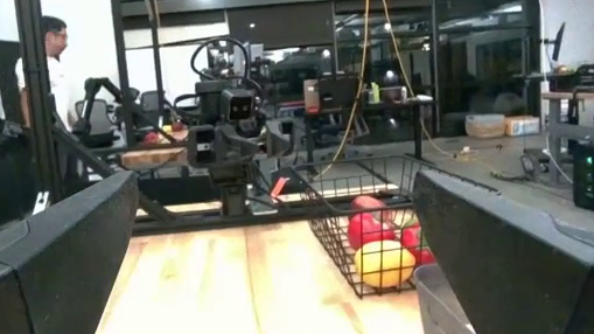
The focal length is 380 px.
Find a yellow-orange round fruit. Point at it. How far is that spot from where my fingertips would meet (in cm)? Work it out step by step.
Where the fingertips would meet: pixel (286, 192), depth ≈ 10.9 cm
Yellow-orange round fruit: pixel (384, 259), depth ≈ 48.7 cm
Forward = object depth - fingertip depth = 48.7 - 10.9 = 37.8 cm
Right of the fingertips ≈ 16.2 cm
Down from the fingertips ≈ 15.1 cm
Total distance = √(forward² + right² + down²) = √(37.8² + 16.2² + 15.1²) = 43.8 cm
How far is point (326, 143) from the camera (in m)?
4.564
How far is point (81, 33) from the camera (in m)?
3.707
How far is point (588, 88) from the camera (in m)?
3.028
